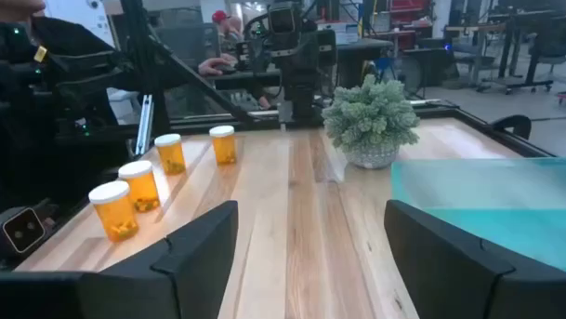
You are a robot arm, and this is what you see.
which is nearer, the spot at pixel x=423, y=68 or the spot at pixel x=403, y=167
the spot at pixel x=403, y=167
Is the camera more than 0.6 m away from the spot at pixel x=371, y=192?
No.
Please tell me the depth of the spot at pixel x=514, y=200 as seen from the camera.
Somewhere near 0.380 m.
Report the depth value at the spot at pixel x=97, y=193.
It's roughly 0.361 m from the lens.
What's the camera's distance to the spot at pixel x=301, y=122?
0.751 m.
